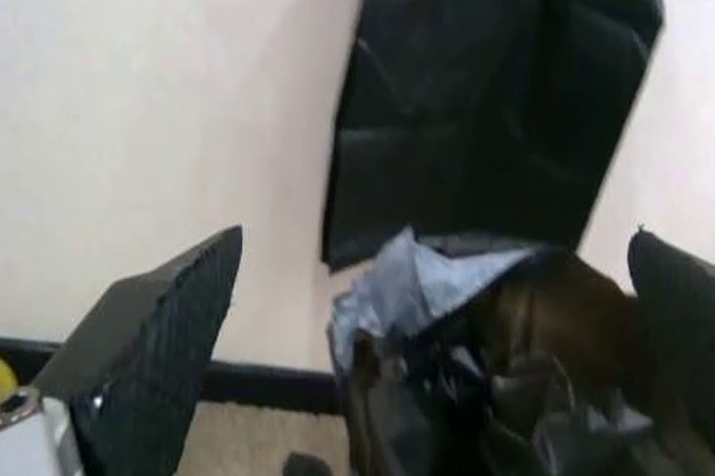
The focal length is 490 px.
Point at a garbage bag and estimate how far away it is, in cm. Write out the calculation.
Location: (512, 11)
Opposite edges: (350, 57), (635, 93)
Size in pixels = √((635 - 350)² + (93 - 57)²) = 287 px
Actual size ≈ 27.9 cm
Distance from the camera = focal length × actual size / size in pixels = 490 × 27.9 / 287 = 47.6 cm
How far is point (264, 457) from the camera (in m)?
0.59
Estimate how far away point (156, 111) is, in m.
0.47
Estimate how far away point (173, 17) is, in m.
0.44
